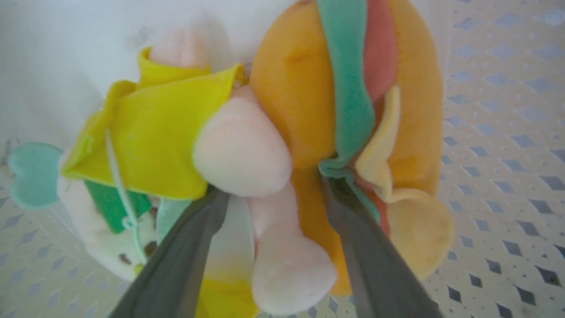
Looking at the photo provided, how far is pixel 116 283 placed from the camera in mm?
138

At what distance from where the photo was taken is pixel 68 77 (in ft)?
0.402

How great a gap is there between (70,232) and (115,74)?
109mm

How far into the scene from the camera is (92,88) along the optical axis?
0.128 m

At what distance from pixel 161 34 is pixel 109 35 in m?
0.029

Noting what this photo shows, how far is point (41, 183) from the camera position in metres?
0.127

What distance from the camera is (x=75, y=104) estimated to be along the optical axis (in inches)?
5.13

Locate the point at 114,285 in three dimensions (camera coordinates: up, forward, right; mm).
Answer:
(-86, 136, -108)

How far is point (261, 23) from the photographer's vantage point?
114 millimetres

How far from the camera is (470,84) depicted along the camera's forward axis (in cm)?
10.8

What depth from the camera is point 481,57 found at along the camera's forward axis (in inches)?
3.86

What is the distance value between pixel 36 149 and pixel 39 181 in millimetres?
20

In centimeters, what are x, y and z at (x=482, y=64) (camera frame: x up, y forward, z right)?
(4.4, 9.9, 9.8)

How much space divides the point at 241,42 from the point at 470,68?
0.395 feet

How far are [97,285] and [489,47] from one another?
25.3 centimetres

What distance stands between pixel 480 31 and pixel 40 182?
255 millimetres

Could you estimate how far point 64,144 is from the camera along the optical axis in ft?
0.447

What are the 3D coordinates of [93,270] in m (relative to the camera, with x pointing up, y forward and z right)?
(-0.076, 0.136, -0.121)
